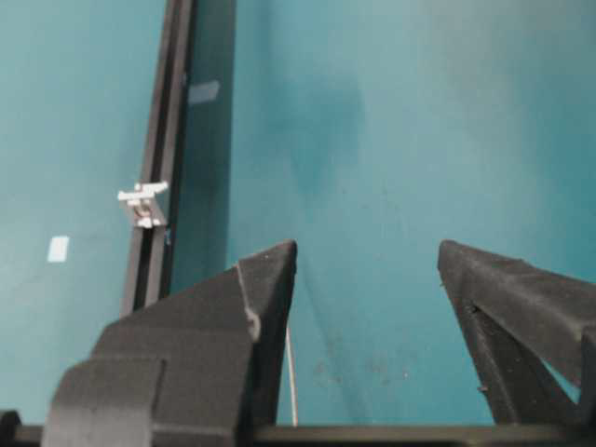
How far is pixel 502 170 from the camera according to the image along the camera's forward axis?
1.290 feet

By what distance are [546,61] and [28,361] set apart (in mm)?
406

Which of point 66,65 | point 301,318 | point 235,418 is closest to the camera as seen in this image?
point 235,418

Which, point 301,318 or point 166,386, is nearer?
point 166,386

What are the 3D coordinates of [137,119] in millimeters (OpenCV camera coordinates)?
(-115, -83, 443)

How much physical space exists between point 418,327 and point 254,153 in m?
0.17

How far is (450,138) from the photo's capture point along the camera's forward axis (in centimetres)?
41.2

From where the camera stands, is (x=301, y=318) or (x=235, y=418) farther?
(x=301, y=318)

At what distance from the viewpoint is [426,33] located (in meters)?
0.48

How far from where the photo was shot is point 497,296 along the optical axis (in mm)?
119

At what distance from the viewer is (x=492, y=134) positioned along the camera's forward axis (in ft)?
1.35

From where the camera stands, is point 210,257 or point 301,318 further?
point 210,257

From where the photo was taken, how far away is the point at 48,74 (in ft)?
1.57

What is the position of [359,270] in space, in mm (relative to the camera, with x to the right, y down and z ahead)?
(39, 23, 358)

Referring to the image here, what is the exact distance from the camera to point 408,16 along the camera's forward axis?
1.604 ft

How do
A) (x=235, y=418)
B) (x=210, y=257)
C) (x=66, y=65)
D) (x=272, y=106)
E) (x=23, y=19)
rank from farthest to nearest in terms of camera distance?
(x=23, y=19), (x=66, y=65), (x=272, y=106), (x=210, y=257), (x=235, y=418)

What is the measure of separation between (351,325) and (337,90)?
7.48 inches

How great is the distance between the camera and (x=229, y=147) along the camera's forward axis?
0.42m

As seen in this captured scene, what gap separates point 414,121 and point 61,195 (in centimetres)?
24.7

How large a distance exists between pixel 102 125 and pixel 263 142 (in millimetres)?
121

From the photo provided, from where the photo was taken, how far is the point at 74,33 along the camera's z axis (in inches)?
19.92

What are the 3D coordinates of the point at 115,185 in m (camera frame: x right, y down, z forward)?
(-0.121, -0.031, 0.409)

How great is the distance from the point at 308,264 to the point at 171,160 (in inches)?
4.11
